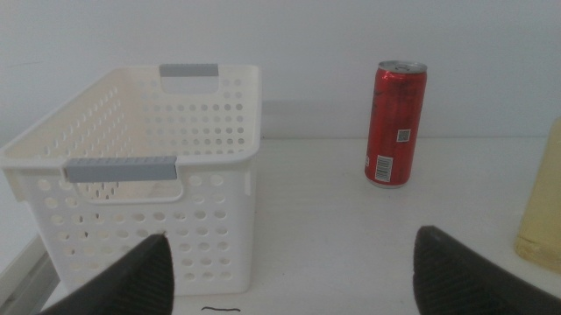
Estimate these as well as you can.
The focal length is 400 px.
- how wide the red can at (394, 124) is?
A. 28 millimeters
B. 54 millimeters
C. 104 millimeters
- B.
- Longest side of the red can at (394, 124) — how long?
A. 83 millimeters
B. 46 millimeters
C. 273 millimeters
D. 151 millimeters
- D.
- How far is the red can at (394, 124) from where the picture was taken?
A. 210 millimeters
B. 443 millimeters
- B.
